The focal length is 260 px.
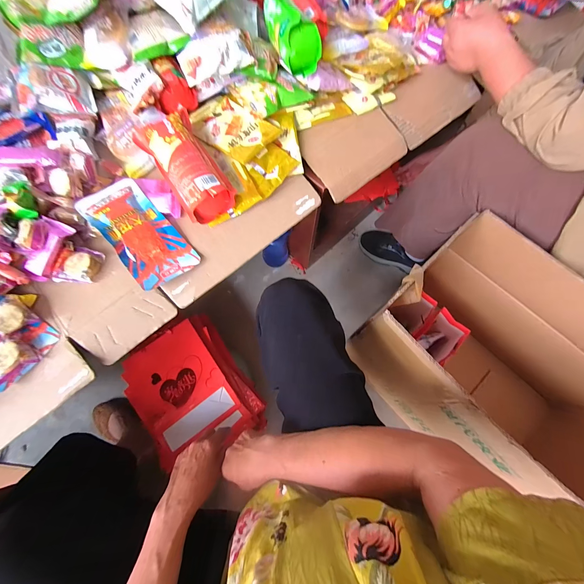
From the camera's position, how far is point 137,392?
0.62 meters

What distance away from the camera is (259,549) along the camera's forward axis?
30.3cm

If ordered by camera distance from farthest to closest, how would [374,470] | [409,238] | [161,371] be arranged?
[409,238], [161,371], [374,470]

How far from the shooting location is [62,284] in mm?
399

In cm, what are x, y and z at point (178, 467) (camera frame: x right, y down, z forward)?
(-18.0, 27.9, 40.6)

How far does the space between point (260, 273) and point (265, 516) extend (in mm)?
711

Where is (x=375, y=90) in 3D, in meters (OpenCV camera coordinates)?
(0.172, -0.417, 0.529)

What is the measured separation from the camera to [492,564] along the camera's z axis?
0.542 ft

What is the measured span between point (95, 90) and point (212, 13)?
26.2 cm

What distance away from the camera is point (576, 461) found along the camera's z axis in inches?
23.44

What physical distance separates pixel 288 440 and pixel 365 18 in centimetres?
89.5

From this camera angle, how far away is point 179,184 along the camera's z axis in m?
0.40

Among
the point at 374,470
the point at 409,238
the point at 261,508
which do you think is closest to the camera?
the point at 374,470

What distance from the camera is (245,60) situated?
1.512 feet

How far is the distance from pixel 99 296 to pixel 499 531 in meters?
0.53

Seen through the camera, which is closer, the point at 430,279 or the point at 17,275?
the point at 17,275

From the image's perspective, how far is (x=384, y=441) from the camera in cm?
32.0

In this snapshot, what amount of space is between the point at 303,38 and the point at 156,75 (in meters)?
0.27

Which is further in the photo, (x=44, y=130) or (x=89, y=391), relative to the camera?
(x=89, y=391)

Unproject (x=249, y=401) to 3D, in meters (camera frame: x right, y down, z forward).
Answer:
(-0.103, 0.266, 0.624)

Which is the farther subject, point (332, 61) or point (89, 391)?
point (89, 391)

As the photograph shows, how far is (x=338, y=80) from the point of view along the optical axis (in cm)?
50.7

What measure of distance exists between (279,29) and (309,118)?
0.14 metres
